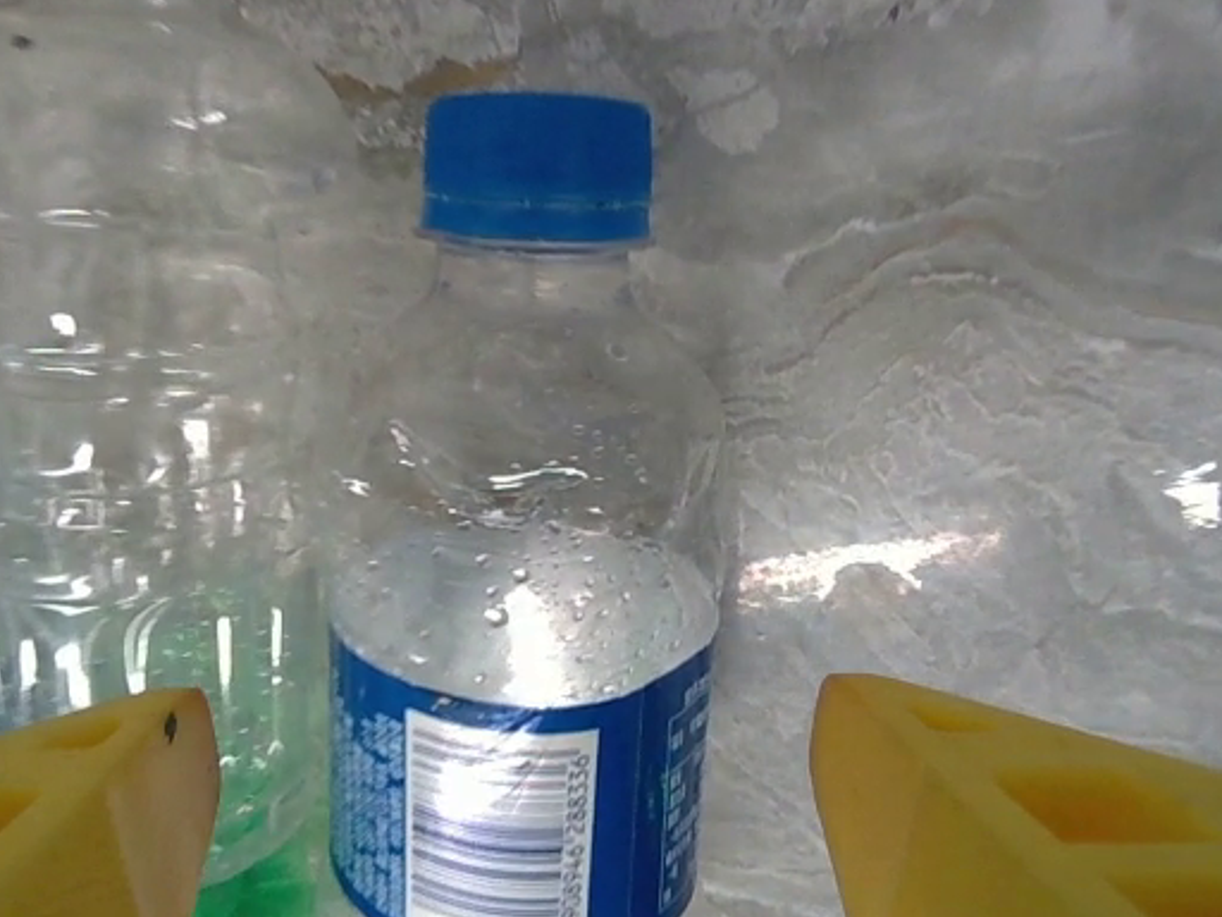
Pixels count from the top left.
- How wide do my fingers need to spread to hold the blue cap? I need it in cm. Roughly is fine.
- Approximately 2 cm.
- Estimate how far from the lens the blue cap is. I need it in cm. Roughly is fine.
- Approximately 11 cm.
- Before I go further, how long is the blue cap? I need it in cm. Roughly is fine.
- Approximately 3 cm.
